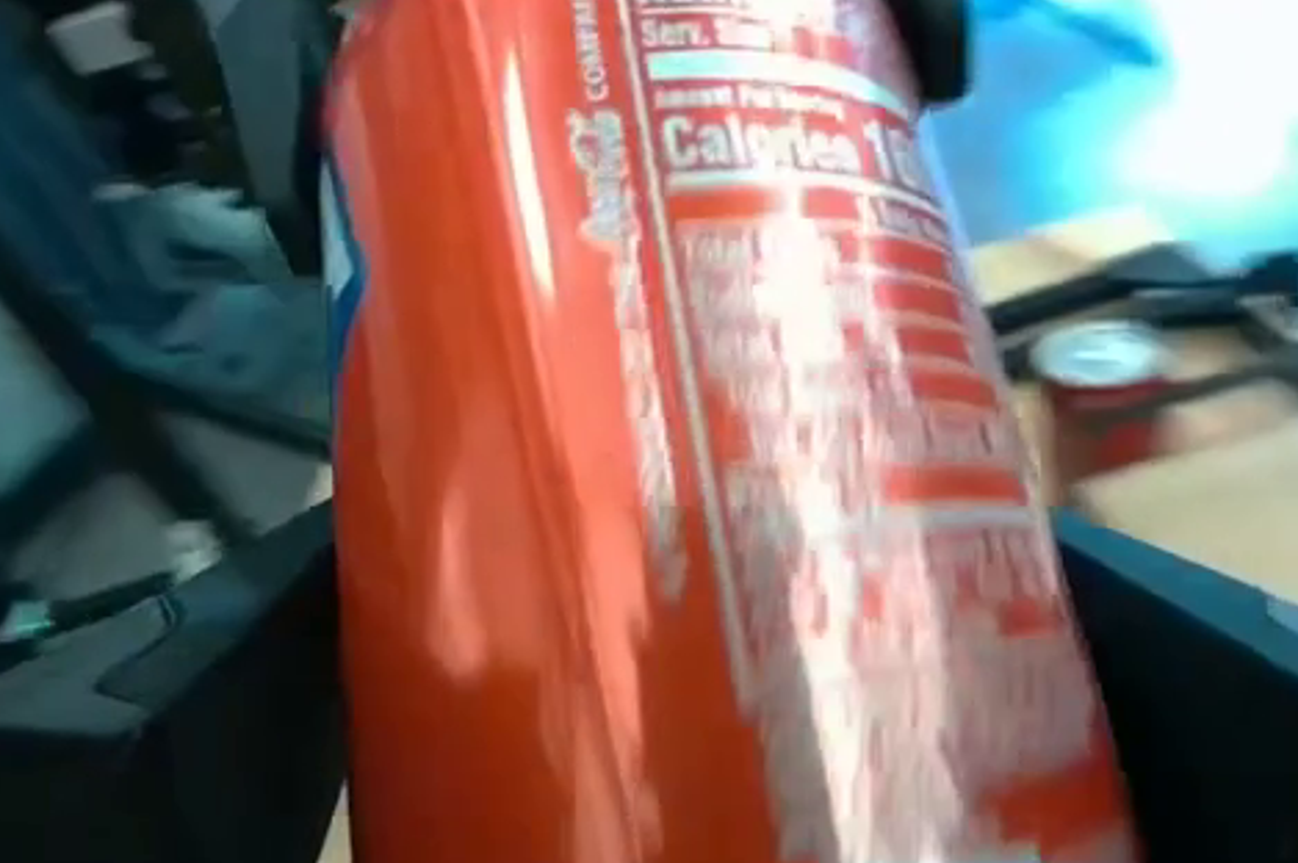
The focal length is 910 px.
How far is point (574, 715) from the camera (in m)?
0.063
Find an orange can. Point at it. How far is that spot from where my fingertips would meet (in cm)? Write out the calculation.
Where the fingertips would meet: at (703, 533), depth ≈ 10.9 cm
Orange can: at (715, 662), depth ≈ 6.2 cm
Ahead = object depth − fingertip depth = 6.2 − 10.9 = -4.7 cm
Right of the fingertips ≈ -0.4 cm
Down from the fingertips ≈ 0.1 cm
Total distance = √(ahead² + right² + down²) = √((-4.7)² + (-0.4)² + 0.1²) = 4.7 cm
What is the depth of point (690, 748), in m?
0.061
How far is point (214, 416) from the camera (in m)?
0.636
